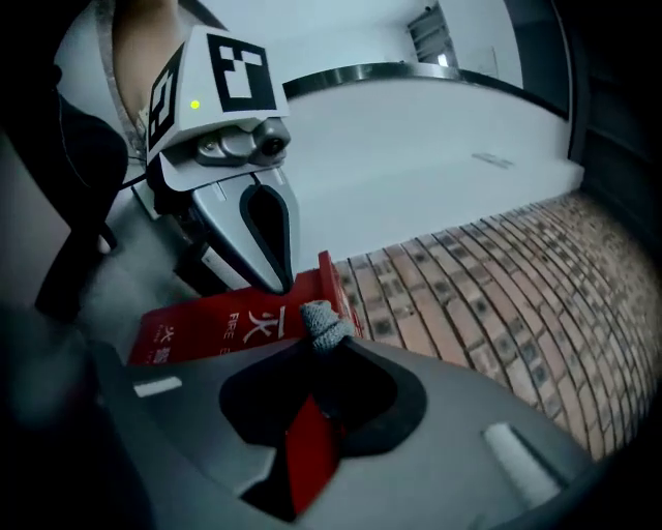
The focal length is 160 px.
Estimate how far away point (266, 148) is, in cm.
9.6
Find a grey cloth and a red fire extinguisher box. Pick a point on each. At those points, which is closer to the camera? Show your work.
Grey cloth: pixel (323, 323), depth: about 10.5 cm
Red fire extinguisher box: pixel (242, 319), depth: about 19.9 cm
Depths: 10.5 < 19.9
Closer to the camera: grey cloth
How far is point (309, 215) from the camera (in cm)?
47.0
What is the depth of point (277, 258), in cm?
13.3
